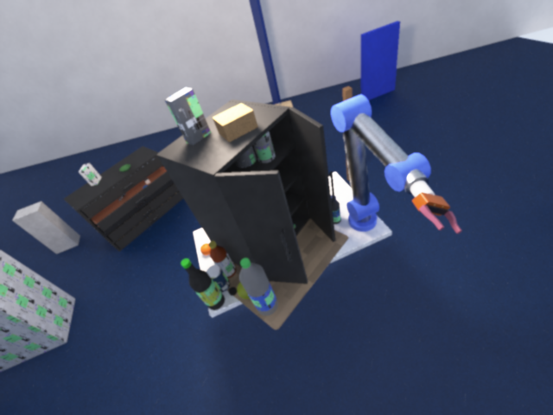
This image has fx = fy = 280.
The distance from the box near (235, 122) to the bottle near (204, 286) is 0.6 m.
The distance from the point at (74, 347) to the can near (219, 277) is 1.7 m.
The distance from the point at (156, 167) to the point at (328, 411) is 2.4 m.
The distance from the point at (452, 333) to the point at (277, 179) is 1.6 m.
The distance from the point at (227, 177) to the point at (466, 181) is 2.4 m.
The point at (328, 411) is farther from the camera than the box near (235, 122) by 0.6 m.
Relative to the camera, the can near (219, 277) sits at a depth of 1.1 m.
